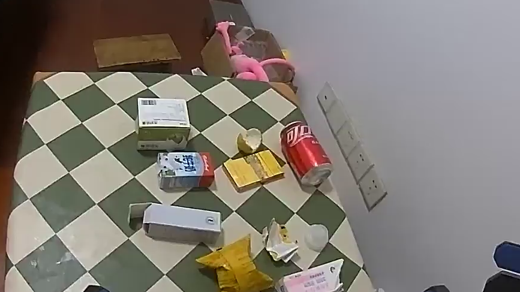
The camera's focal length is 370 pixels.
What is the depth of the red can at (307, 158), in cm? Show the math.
Real span: about 12.3 cm
Opposite edges: (287, 126), (322, 182)
Apparent span = sqrt((322 - 287)^2 + (182 - 126)^2) = 66 px
Depth = focal length * real span / apparent span = 370 * 12.3 / 66 = 69.0 cm
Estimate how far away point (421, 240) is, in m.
0.865
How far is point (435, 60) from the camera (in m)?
0.790
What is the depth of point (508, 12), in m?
0.590
